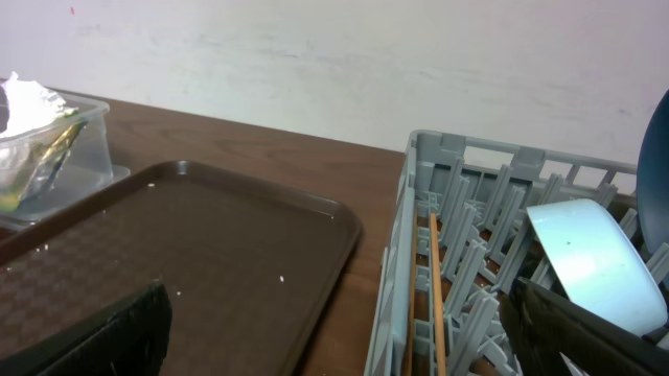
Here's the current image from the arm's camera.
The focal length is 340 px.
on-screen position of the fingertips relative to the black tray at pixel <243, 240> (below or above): Below.
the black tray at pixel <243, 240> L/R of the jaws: Left.
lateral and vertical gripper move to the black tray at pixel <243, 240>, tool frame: 3.8 in to the left; 5.2 in down.
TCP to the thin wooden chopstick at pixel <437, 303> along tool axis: 5.9 in.
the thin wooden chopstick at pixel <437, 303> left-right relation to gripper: Right.
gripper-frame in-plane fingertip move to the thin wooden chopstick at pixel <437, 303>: 3.5 in to the right; 5.5 in down.
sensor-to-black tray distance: 14.3 in.
